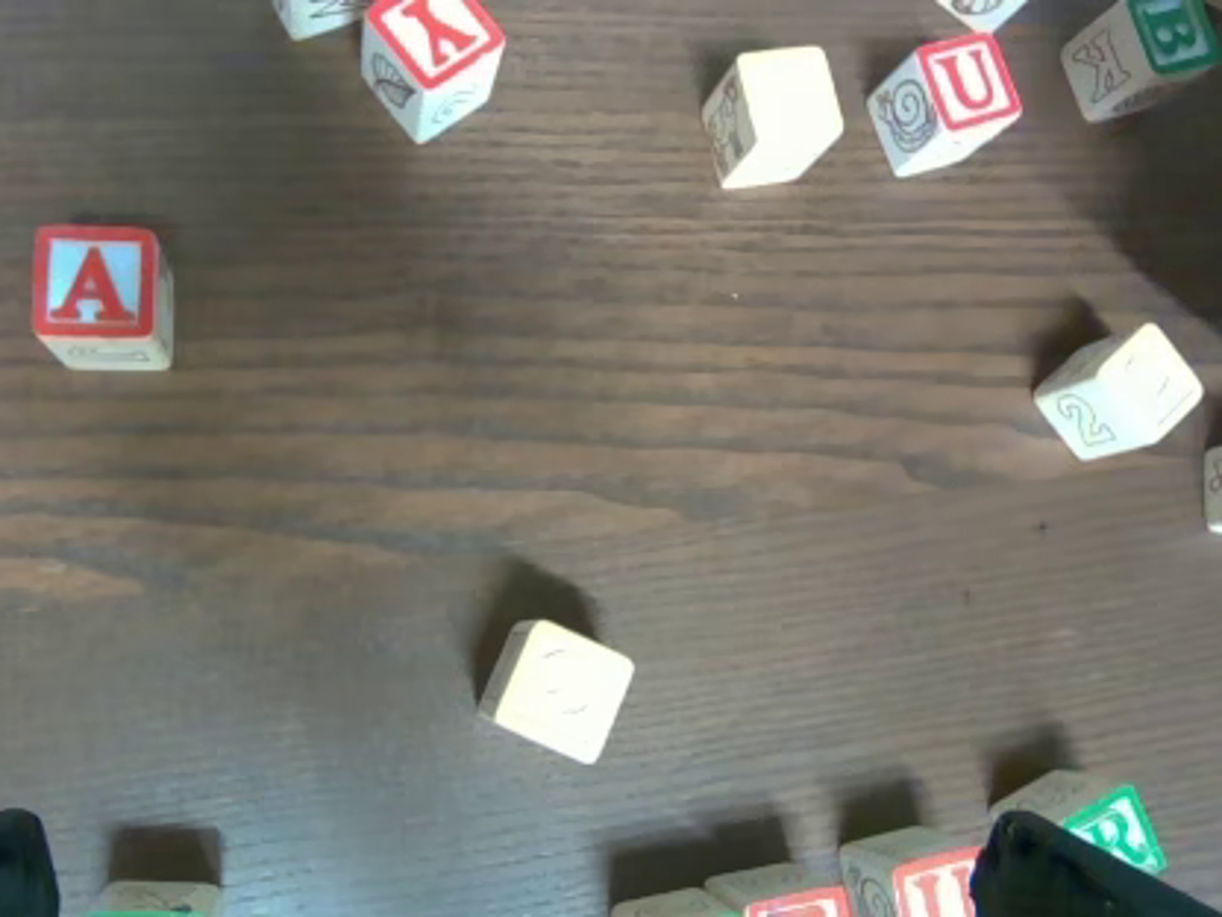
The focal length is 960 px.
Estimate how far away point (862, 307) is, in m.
0.319
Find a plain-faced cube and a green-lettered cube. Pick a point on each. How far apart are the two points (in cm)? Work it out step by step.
Plain-faced cube: at (771, 116), depth ≈ 28.7 cm
Green-lettered cube: at (1082, 803), depth ≈ 28.2 cm
Gap in the image plane ≈ 22.6 cm
Depth gap = 28.7 - 28.2 = 0.5 cm
Distance = √(gap in the image plane² + depth gap²) = √(22.6² + 0.5²) = 22.6 cm
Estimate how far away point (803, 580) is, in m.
0.304
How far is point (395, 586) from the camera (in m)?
0.280
